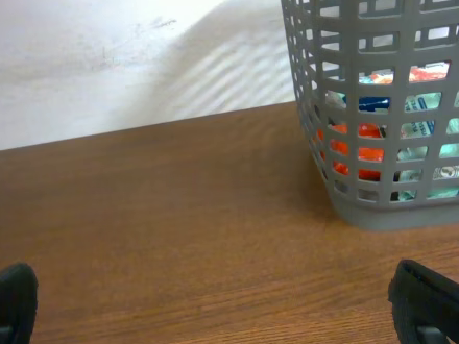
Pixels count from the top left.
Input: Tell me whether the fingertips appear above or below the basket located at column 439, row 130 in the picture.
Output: Below.
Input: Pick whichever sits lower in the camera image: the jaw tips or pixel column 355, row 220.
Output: The jaw tips.
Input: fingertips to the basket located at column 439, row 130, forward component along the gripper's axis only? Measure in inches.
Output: 6.9 inches.
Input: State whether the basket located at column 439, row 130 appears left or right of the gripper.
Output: Right.
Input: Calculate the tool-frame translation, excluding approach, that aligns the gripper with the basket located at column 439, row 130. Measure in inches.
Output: 6.5 inches right, 0.9 inches down.
